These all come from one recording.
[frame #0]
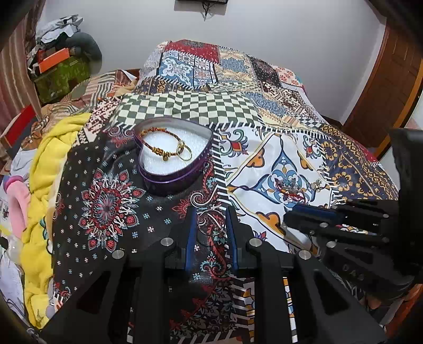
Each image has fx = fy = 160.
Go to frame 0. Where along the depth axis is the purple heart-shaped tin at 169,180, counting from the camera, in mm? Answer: Around 154 mm
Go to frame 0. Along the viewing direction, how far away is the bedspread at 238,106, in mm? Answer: Around 267 mm
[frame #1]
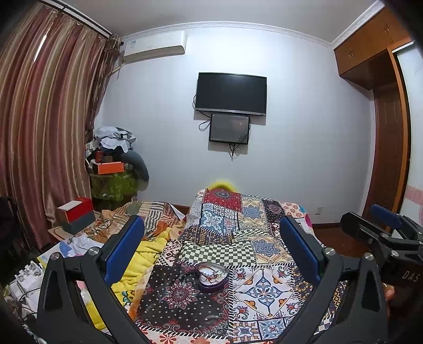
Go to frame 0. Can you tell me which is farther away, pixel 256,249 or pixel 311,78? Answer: Pixel 311,78
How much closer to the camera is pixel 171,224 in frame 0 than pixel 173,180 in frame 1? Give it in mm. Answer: 1671 mm
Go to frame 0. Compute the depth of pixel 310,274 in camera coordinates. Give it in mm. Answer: Around 51 mm
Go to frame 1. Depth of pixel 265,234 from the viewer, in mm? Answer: Around 709 mm
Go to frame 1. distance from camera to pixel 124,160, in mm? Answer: Around 1504 mm
